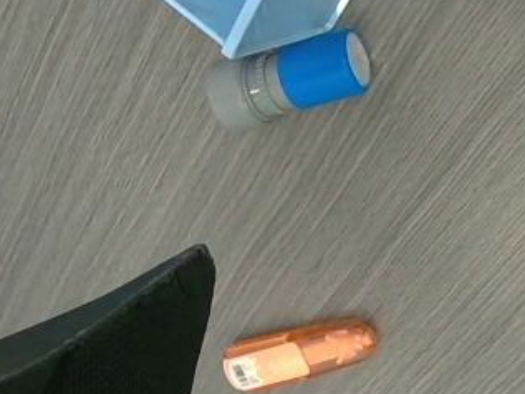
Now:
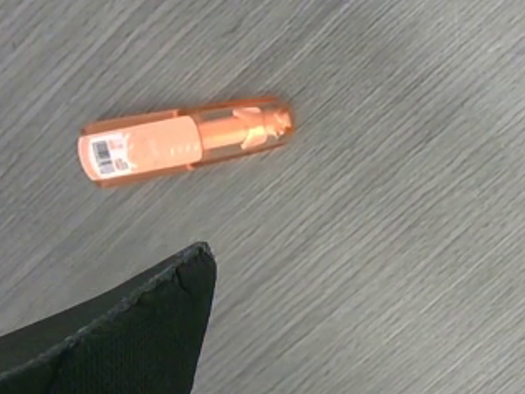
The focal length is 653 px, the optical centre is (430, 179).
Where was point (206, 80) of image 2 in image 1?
[305, 305]
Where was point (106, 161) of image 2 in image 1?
[243, 378]
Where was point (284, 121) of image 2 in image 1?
[366, 340]
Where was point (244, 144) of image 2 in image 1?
[339, 360]
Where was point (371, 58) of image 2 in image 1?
[430, 278]
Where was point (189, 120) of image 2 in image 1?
[295, 345]
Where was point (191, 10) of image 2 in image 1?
[283, 254]
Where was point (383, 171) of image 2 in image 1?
[458, 368]
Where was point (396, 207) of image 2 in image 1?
out of view
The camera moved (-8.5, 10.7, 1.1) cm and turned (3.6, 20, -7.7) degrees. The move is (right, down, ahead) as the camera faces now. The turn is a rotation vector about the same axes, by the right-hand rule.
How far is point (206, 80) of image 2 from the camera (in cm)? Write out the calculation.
Same point in image 1: (305, 305)
Lens distortion: small
With the camera's turn undone = (305, 305) rotated by (-3.6, -20, 7.7) degrees = (14, 333)
Shift in y = 333 - 80 = 253 px
Pixels from centre = 333 - 179 = 154 px
Depth = (focal length · move down - pixels from centre · move ahead) / shift = (653 · 10.7 - 154 · 1.1) / 253 = (6987.1 - 169.4) / 253 = 6817.7 / 253 = 26.9 cm
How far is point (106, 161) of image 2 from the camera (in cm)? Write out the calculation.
Same point in image 1: (243, 378)
Lens distortion: small
With the camera's turn undone = (243, 378) rotated by (-3.6, -20, 7.7) degrees = (-89, 418)
Shift in y = 418 - 161 = 257 px
Pixels from centre = 418 - 179 = 239 px
Depth = (focal length · move down - pixels from centre · move ahead) / shift = (653 · 10.7 - 239 · 1.1) / 257 = (6987.1 - 262.9) / 257 = 6724.2 / 257 = 26.2 cm
